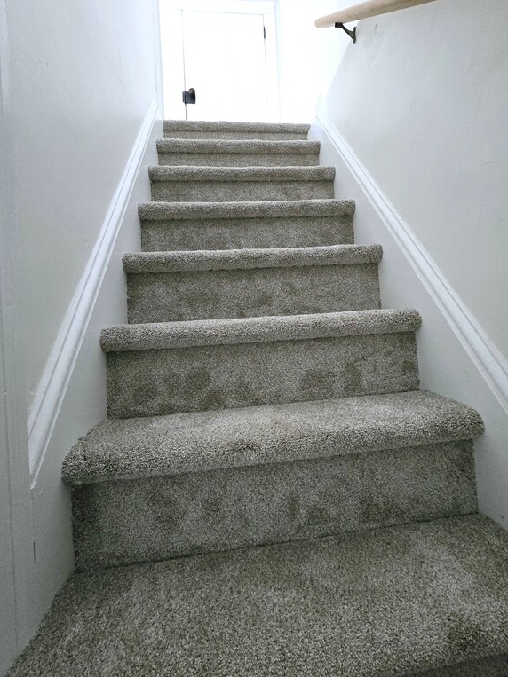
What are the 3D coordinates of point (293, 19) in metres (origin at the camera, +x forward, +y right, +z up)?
(2.74, 0.33, 2.64)

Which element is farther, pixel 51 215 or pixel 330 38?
pixel 330 38

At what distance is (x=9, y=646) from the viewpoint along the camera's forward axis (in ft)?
1.57

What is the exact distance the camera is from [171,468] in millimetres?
653

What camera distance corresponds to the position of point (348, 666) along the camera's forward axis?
46 centimetres

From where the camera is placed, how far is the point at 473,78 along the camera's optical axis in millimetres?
730

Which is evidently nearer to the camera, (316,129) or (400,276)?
(400,276)

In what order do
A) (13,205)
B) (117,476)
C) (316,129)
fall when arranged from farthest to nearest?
(316,129) > (117,476) > (13,205)

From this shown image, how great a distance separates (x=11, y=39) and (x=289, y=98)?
299 cm

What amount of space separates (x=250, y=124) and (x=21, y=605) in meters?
2.25

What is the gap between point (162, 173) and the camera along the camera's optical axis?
1.49 m

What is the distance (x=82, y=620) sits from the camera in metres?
0.55

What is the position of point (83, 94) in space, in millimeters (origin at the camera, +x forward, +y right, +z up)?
(864, -430, 617)

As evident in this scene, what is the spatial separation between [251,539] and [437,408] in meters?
0.48

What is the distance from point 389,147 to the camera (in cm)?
112

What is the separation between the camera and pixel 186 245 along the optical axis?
1.30 meters

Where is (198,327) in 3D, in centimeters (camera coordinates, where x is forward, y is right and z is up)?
(88, -14, 3)

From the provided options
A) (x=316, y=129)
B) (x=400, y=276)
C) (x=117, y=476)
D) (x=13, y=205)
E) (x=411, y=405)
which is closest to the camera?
(x=13, y=205)

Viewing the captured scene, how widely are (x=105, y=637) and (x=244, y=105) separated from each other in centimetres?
454

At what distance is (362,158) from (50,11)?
1047mm

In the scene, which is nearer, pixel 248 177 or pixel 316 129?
pixel 248 177

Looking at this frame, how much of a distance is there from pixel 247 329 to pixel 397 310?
0.44 m

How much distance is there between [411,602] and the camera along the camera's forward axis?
533 mm
